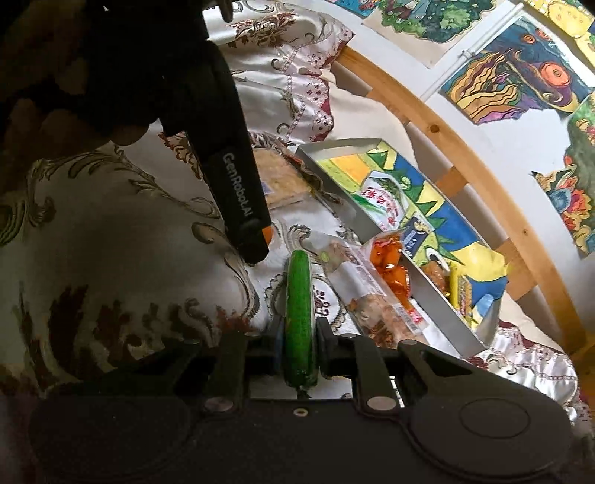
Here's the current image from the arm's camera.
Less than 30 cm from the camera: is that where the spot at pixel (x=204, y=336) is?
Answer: yep
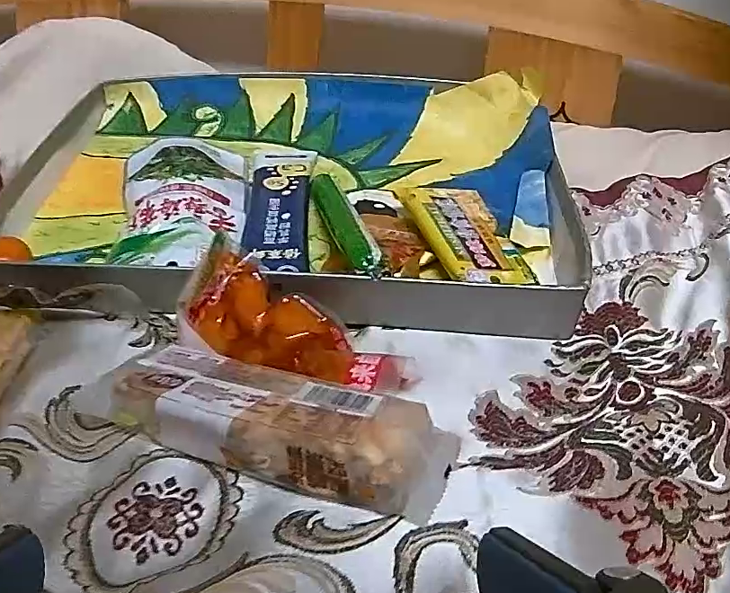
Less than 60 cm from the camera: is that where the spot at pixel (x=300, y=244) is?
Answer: yep
